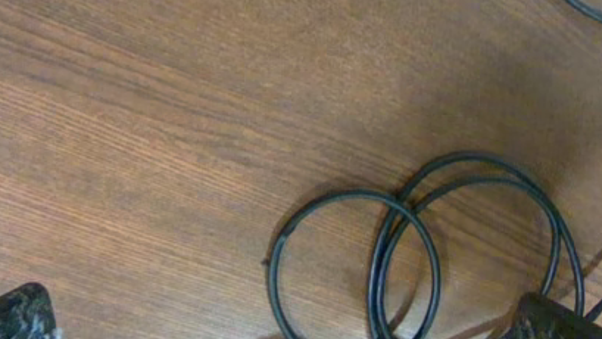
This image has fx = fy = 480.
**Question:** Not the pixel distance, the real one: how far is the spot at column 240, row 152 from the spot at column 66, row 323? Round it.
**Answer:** 13 cm

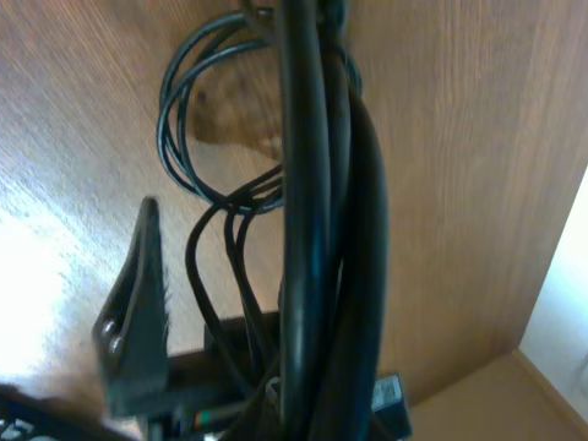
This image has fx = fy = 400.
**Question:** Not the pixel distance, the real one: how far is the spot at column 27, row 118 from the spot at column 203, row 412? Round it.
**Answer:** 21 cm

